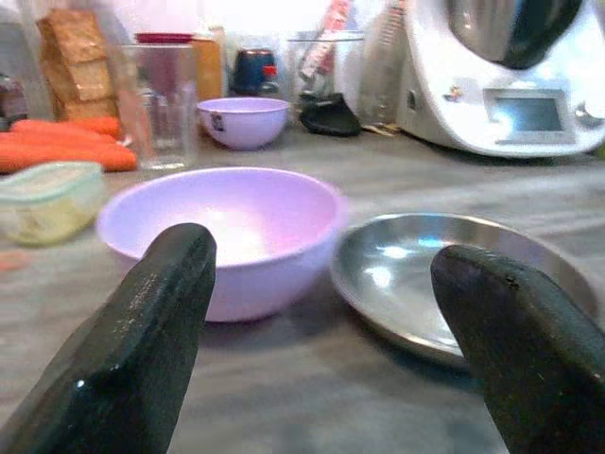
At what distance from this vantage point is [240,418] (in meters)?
0.172

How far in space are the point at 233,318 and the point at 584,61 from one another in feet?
2.035

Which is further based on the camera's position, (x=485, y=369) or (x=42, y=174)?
(x=42, y=174)

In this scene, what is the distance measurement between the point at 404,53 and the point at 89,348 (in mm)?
644

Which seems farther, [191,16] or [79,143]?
[191,16]

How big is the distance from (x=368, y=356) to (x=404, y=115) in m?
0.515

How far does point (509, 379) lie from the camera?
0.073 m

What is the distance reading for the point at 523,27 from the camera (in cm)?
51.0

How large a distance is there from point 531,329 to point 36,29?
718 millimetres

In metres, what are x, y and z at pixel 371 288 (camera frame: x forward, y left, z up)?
(0.248, -0.042, -0.040)

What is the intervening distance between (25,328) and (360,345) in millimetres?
194

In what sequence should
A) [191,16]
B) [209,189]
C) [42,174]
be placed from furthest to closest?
[191,16], [42,174], [209,189]

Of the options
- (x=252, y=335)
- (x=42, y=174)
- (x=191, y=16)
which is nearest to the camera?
(x=252, y=335)

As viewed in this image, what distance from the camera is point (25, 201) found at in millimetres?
285

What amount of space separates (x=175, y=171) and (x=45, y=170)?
120mm

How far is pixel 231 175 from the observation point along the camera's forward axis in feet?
0.940

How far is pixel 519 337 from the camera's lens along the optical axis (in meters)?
0.070

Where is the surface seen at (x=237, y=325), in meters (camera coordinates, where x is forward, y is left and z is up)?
(0.225, 0.040, -0.058)

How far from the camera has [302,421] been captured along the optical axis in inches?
6.71

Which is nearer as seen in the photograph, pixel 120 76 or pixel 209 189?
pixel 209 189

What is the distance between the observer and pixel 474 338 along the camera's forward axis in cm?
8.6

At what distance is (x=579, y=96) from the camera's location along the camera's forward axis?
532mm

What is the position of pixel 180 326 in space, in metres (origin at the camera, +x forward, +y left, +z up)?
(0.073, 0.024, -0.019)
